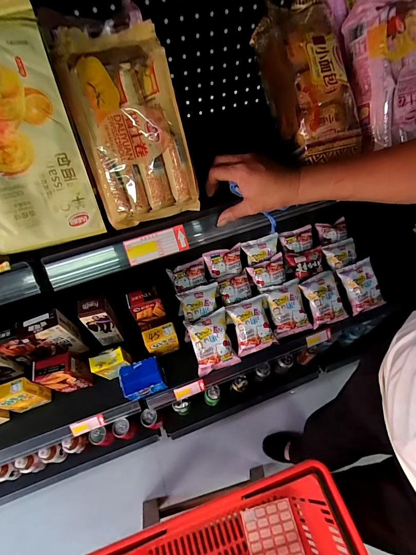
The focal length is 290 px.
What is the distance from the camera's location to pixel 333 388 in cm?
123.5

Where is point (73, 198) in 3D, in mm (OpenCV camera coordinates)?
(-177, -105, 386)

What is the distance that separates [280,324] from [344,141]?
24.45 inches

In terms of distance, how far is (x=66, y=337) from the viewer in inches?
32.58

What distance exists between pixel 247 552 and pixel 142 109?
899 mm

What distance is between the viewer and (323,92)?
1.428ft

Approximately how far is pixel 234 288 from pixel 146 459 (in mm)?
762

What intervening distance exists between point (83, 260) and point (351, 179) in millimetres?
387

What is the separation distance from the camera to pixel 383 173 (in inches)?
14.63

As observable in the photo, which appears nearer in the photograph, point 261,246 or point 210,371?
point 210,371

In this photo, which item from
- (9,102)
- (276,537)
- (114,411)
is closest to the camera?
(9,102)

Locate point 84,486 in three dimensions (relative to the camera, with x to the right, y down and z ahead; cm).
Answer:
(-45.6, 77.0, 107.9)

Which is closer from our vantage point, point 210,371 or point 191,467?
point 210,371

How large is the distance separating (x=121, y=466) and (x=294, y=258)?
1.02m

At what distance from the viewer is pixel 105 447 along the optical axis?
1.08m

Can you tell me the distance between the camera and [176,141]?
15.77 inches

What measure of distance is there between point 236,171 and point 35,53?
0.864 ft

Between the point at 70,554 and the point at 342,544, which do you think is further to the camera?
the point at 70,554

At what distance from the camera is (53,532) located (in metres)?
1.03

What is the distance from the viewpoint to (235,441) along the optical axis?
1159 mm

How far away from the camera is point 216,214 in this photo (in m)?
0.46

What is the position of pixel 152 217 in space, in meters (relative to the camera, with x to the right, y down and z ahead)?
(-0.082, -0.089, 0.436)

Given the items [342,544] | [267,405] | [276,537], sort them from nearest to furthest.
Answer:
[342,544]
[276,537]
[267,405]
